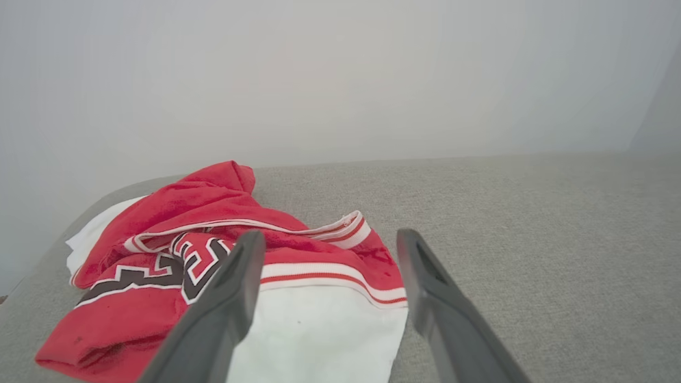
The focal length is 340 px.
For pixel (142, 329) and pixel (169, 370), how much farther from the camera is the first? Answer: 0.128 metres
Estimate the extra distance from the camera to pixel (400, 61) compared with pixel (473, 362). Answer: 0.495 metres
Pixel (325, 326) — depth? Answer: 0.201 metres
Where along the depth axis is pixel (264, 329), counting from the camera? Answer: 0.199 metres
